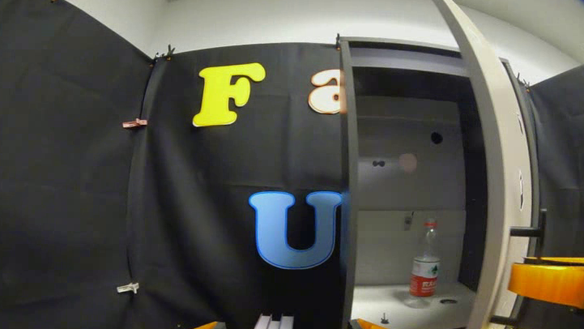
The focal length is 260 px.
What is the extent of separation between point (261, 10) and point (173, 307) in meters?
1.641

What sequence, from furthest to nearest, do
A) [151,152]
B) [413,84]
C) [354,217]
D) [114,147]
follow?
[151,152] > [114,147] > [413,84] > [354,217]

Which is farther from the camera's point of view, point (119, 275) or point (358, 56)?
point (119, 275)

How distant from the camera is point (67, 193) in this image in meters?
0.587

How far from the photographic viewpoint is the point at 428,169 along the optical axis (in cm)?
67.6

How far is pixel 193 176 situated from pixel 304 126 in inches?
18.32

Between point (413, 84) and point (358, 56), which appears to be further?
point (413, 84)

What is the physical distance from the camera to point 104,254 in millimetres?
693

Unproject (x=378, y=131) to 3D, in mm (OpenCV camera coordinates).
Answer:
(250, -113, 720)

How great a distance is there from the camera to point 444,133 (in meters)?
0.690

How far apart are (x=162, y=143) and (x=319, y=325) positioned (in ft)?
3.324

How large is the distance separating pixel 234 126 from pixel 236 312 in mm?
811

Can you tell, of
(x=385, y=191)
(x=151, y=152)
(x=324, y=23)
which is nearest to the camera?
(x=385, y=191)

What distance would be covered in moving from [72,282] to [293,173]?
88.2 centimetres

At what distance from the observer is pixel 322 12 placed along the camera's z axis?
1.112 metres

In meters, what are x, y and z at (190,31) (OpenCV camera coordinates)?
(-0.506, -0.810, 1.113)

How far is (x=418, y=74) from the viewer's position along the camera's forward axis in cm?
48.2

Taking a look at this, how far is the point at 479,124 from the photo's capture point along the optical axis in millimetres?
562

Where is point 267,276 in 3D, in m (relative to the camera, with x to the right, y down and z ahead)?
(-0.086, 0.450, 0.836)

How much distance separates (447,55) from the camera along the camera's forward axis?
1.483ft

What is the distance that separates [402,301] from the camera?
499 mm

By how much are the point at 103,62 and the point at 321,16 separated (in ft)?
3.291

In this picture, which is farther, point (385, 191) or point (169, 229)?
point (169, 229)
